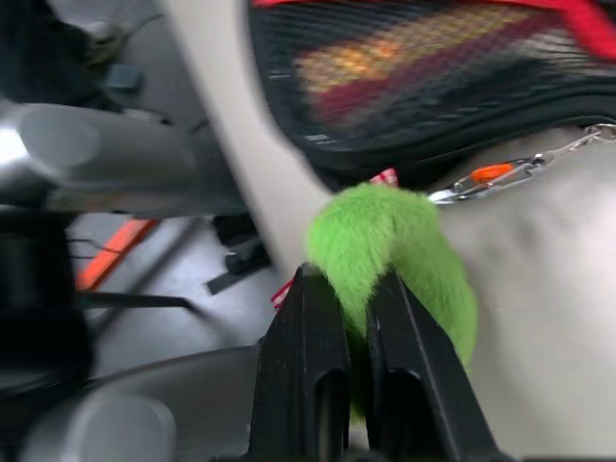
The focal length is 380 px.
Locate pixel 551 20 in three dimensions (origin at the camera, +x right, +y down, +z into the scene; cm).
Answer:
(10.0, -8.5, 15.0)

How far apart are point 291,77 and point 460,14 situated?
2.94 inches

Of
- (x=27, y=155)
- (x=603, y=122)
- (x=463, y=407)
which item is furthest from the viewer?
(x=27, y=155)

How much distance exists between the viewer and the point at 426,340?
6.7cm

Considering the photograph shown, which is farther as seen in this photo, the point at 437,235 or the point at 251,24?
the point at 251,24

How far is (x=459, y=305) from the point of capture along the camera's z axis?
10.0cm

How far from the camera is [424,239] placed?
0.095 meters

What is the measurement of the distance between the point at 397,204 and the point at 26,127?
0.309 metres

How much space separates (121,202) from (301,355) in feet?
1.147

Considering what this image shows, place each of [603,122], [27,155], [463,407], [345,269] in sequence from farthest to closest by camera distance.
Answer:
1. [27,155]
2. [603,122]
3. [345,269]
4. [463,407]

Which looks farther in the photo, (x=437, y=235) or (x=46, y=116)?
(x=46, y=116)

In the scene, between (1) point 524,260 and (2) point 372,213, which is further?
(1) point 524,260

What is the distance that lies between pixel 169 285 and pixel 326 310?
965mm

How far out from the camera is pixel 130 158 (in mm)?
340

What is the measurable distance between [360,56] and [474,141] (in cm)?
5.9

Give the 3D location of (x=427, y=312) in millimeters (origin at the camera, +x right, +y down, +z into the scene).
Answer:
(24, 16, 72)

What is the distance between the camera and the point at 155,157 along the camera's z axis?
0.365m

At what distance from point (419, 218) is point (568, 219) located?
0.103 meters

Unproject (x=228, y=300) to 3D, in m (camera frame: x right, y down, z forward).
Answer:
(-0.185, 0.173, 0.942)

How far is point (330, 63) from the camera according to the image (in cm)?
15.9

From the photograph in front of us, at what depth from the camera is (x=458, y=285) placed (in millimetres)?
101

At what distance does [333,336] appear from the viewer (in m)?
0.066

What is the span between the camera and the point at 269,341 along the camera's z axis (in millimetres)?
68
